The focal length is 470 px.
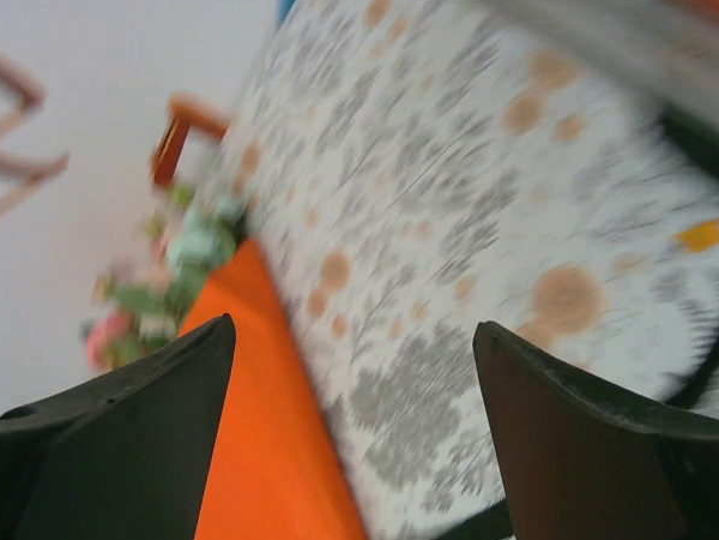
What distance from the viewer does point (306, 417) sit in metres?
0.45

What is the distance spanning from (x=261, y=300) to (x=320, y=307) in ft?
0.21

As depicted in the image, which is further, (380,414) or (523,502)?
(380,414)

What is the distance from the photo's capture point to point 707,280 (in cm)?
27.5

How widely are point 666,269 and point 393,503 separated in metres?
0.28

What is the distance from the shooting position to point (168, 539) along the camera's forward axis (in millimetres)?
99

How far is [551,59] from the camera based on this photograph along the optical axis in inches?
13.56

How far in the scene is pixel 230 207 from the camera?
578mm

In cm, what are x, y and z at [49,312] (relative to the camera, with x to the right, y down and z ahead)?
(-45.6, 6.3, 68.6)

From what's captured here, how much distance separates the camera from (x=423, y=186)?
410 millimetres

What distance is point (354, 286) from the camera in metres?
0.46

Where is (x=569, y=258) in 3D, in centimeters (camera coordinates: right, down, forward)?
(14.6, -0.8, 32.7)

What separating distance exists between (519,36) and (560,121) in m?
0.08

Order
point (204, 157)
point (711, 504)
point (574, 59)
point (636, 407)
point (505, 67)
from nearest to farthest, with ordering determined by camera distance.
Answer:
1. point (711, 504)
2. point (636, 407)
3. point (574, 59)
4. point (505, 67)
5. point (204, 157)

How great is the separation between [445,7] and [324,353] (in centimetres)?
33.8

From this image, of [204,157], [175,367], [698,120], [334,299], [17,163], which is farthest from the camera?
[204,157]

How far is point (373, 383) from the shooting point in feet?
1.42

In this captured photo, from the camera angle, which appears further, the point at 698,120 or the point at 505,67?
the point at 505,67

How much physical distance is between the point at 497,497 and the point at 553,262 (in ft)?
0.58

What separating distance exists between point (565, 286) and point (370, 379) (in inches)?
7.56

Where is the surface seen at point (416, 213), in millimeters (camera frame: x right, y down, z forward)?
(50, -50, 413)

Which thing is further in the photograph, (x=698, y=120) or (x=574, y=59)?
(x=574, y=59)

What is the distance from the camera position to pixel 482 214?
37.2 cm
